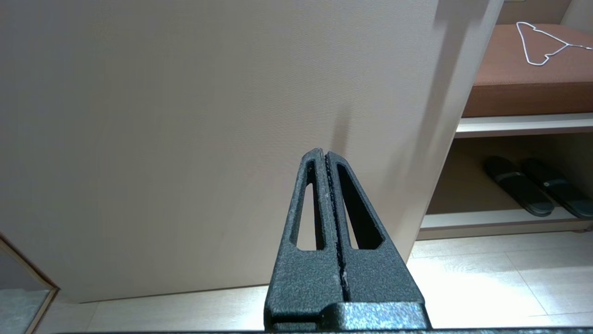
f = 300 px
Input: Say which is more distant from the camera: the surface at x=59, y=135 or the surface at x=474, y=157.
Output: the surface at x=474, y=157
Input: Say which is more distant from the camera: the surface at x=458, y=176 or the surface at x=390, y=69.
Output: the surface at x=458, y=176
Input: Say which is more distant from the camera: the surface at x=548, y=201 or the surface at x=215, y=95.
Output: the surface at x=548, y=201
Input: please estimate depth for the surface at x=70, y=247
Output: 26.4 inches
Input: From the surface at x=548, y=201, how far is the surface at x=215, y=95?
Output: 43.3 inches
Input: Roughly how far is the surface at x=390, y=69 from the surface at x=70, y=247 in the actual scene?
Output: 30.1 inches
